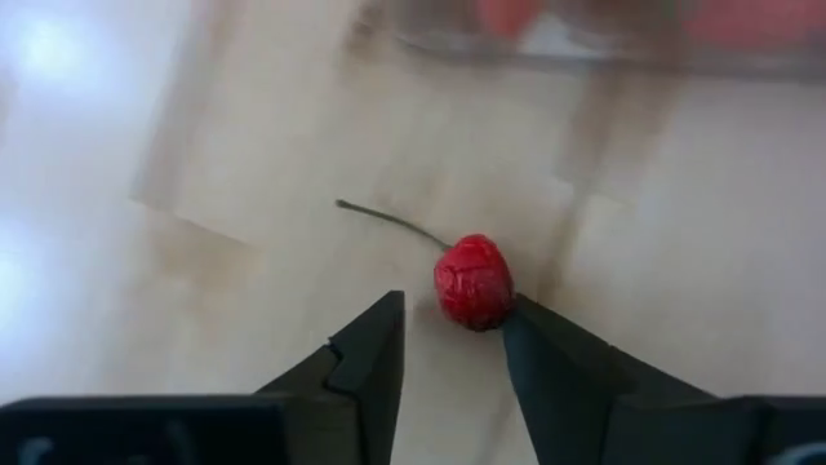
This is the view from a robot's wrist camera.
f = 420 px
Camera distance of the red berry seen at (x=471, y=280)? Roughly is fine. 0.09 metres or so.
